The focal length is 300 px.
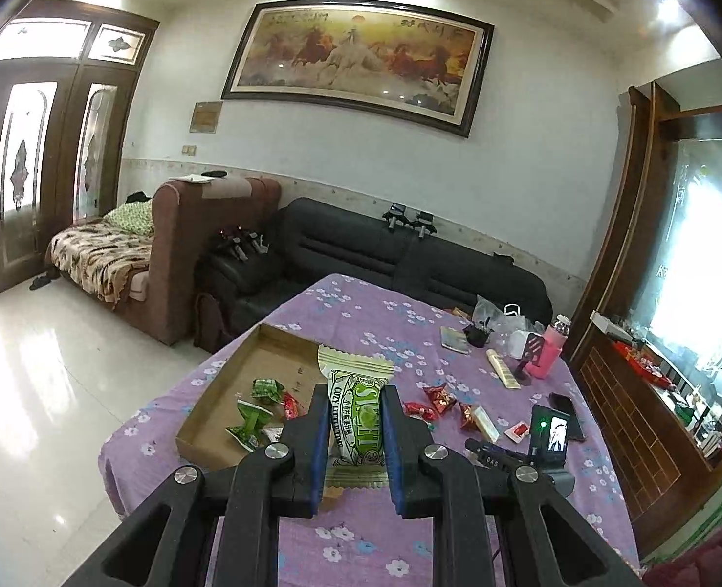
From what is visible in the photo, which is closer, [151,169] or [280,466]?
[280,466]

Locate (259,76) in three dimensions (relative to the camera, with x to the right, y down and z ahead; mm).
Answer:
(-745, -1669, 1754)

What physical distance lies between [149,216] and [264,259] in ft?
3.877

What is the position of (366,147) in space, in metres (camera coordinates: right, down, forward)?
(0.039, -0.949, 1.792)

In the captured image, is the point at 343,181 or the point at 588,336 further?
the point at 343,181

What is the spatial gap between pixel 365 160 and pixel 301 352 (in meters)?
1.621

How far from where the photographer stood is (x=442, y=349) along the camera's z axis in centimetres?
71.6

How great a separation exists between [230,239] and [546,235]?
1.891m

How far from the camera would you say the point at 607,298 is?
129.0 cm

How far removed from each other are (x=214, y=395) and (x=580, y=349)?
1795mm

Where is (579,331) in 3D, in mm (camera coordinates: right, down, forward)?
(1356, 207, 1497)

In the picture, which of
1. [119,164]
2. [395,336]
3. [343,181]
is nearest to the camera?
[395,336]

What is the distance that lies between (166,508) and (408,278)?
167.9 centimetres

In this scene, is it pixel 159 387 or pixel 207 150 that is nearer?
pixel 159 387

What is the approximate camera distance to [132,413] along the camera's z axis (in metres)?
0.937

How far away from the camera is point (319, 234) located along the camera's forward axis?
5.801 ft

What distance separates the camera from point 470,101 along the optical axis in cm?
153.6

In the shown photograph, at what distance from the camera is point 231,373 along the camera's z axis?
1.369ft

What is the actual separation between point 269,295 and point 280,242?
453mm

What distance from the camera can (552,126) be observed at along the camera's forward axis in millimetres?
1451

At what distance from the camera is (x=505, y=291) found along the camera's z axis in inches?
64.29

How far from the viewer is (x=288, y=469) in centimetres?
6.6

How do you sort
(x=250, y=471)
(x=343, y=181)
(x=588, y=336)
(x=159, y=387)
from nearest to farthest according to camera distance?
(x=250, y=471), (x=159, y=387), (x=588, y=336), (x=343, y=181)
